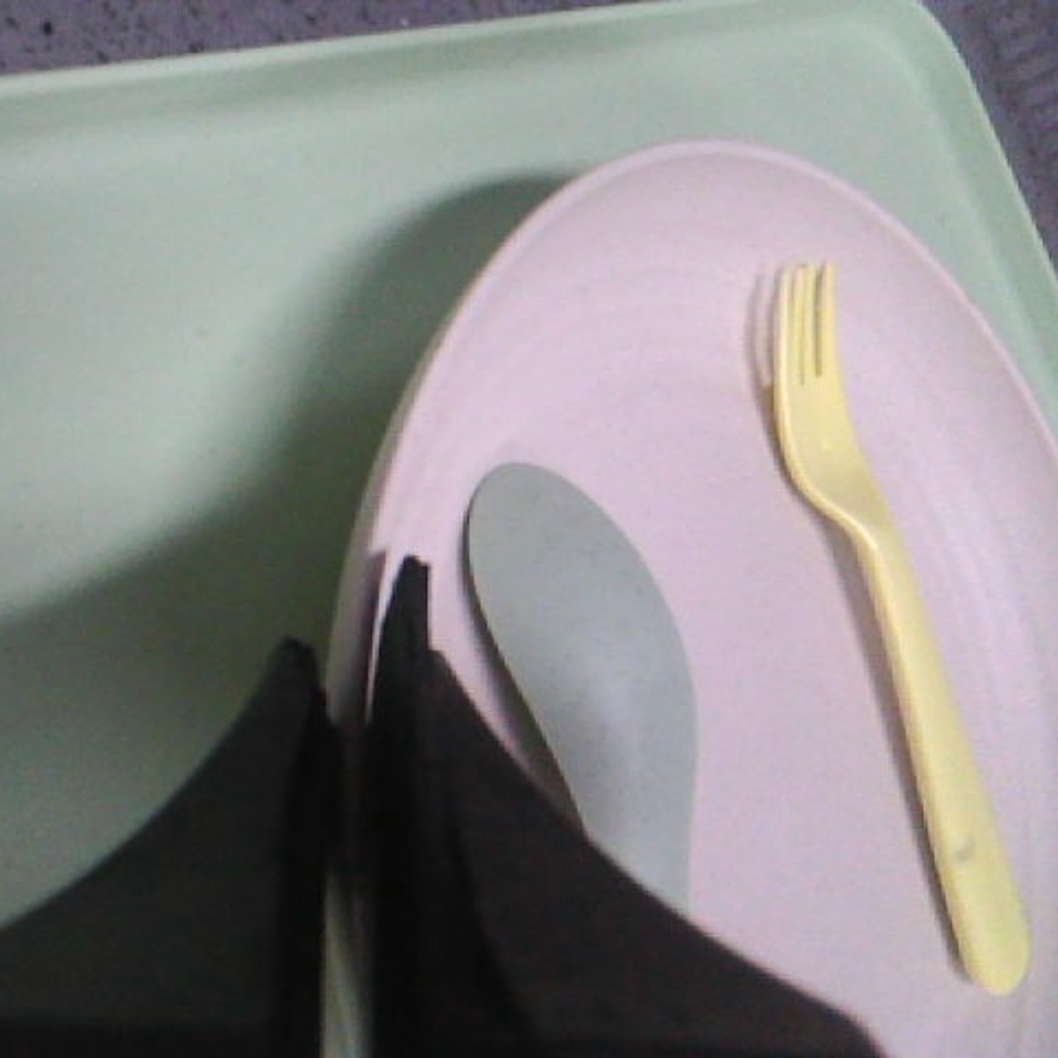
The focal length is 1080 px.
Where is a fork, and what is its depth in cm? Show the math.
Pixel: (821, 450)
Opposite edges: (781, 273), (995, 991)
Size in pixels = √((995 - 781)² + (991 - 273)²) = 749 px
True size ≈ 16.1 cm
Distance from the camera = focal length · true size / size in pixels = 1080 · 16.1 / 749 = 23.2 cm
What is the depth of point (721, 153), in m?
0.203
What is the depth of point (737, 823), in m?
0.209
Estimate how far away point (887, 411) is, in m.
0.252
